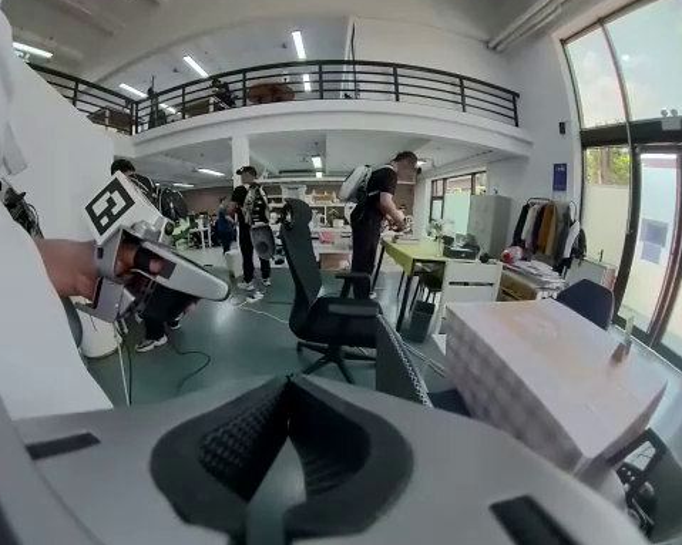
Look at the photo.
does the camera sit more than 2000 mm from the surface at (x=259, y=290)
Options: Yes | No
Yes

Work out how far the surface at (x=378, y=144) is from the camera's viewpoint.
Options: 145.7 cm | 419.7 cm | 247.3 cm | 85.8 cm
419.7 cm

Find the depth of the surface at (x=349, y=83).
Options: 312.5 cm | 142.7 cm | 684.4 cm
312.5 cm

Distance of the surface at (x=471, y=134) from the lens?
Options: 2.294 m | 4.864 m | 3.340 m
3.340 m

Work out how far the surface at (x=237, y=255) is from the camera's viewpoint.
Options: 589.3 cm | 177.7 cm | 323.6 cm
323.6 cm

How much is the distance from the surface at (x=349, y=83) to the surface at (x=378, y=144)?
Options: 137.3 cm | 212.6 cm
137.3 cm

